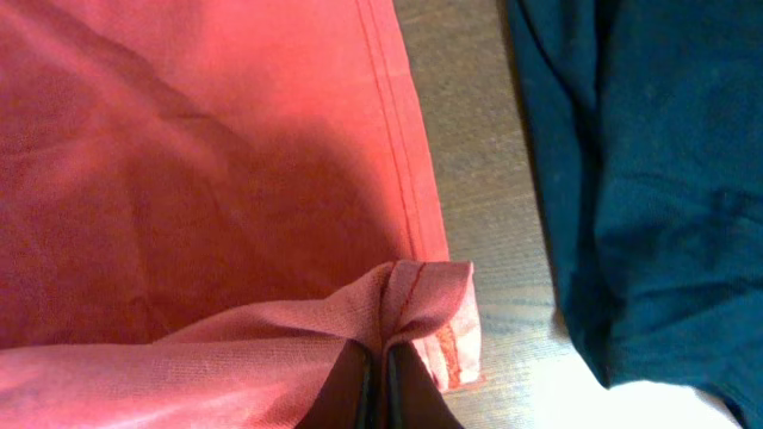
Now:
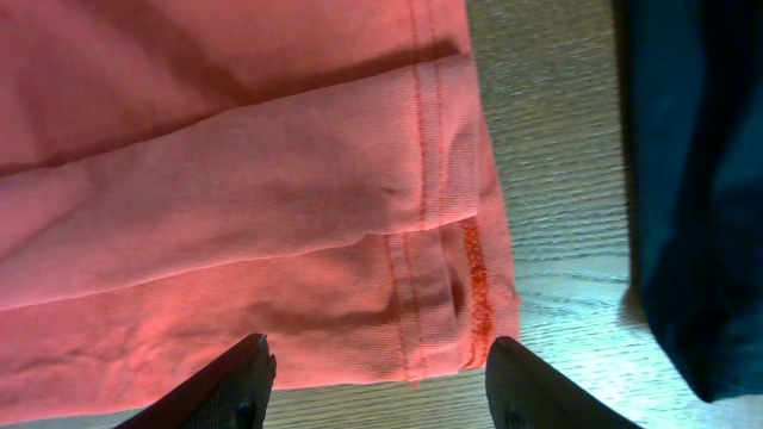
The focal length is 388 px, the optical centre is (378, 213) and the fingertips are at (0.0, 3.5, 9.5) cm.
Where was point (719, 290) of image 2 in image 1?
[607, 304]
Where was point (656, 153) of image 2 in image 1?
[557, 210]
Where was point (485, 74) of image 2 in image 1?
[439, 161]
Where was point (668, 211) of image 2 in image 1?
[572, 250]
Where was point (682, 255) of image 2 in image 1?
[584, 282]
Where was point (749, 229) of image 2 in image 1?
[619, 260]
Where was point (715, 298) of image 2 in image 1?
[605, 311]
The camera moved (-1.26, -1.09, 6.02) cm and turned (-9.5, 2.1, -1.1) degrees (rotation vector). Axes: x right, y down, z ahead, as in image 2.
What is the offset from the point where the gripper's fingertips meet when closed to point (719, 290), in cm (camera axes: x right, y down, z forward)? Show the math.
Same point in image 1: (607, 304)
Lens distortion: small
Corrected for the turn = (607, 304) rotated by (9.5, -2.1, 1.1) degrees = (582, 241)
Disparity in x = 582 - 719 = -137 px
Pixels from centre = 582 - 378 = 204 px
Depth = (focal length * move right - pixels from centre * move ahead) / disparity = (388 * (-1.26) - 204 * 6.02) / (-137) = (-488.88 - 1228.08) / (-137) = -1716.96 / (-137) = 12.5 cm
Right of the camera = (x - centre x) * depth / focal length = (719 - 378) * 12.5 / 388 = 11.0 cm
Down from the camera = (y - centre y) * depth / focal length = (290 - 213) * 12.5 / 388 = 2.5 cm
From the fingertips = (right, down, depth) - fingertips = (11.0, 2.5, 12.5) - (0.0, 3.5, 9.5) = (11.0, -1.0, 3.0) cm
Between the fingers? no
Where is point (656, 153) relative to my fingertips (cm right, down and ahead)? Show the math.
Same point in image 1: (557, 210)
Lens distortion: small
Corrected for the turn = (557, 210) rotated by (9.5, -2.1, 1.1) degrees = (543, 149)
Disparity in x = 543 - 656 = -113 px
Pixels from centre = 543 - 378 = 165 px
Depth = (focal length * move right - pixels from centre * move ahead) / disparity = (388 * (-1.26) - 165 * 6.02) / (-113) = (-488.88 - 993.3) / (-113) = -1482.18 / (-113) = 13.1 cm
Right of the camera = (x - centre x) * depth / focal length = (656 - 378) * 13.1 / 388 = 9.4 cm
Down from the camera = (y - centre y) * depth / focal length = (153 - 213) * 13.1 / 388 = -2.0 cm
From the fingertips = (right, down, depth) - fingertips = (9.4, -2.0, 13.1) - (0.0, 3.5, 9.5) = (9.4, -5.5, 3.6) cm
Between the fingers? no
